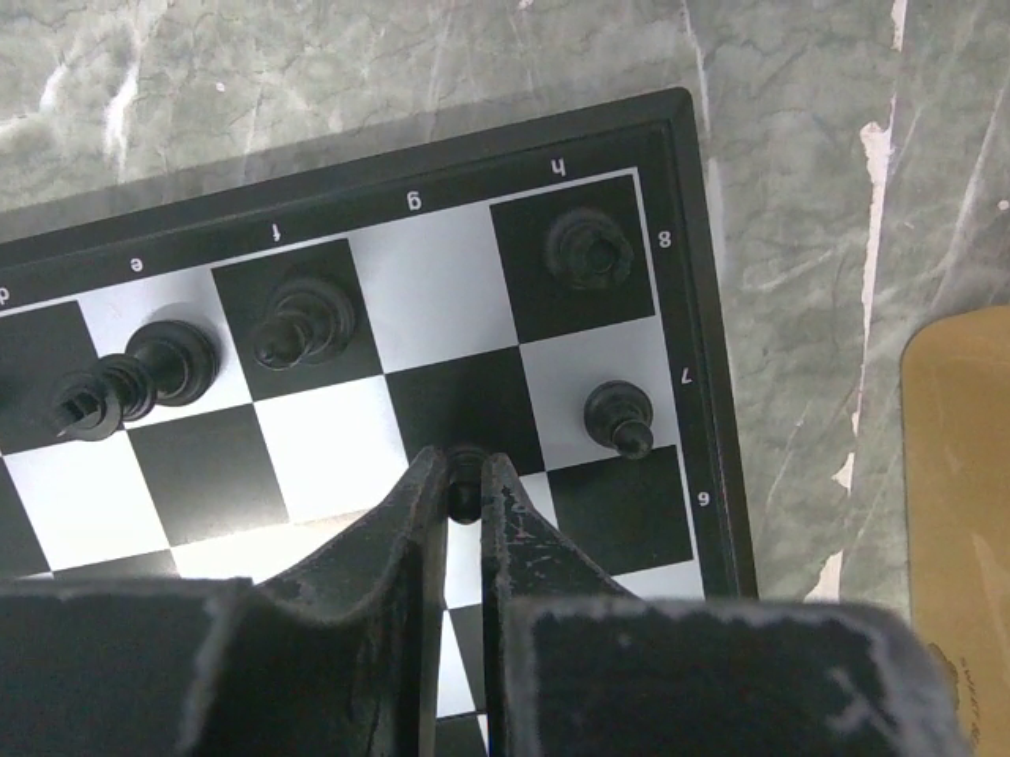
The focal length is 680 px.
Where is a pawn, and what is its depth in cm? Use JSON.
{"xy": [617, 418], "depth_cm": 15.0}
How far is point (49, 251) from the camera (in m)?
0.15
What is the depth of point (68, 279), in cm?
15.1
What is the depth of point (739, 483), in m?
0.17
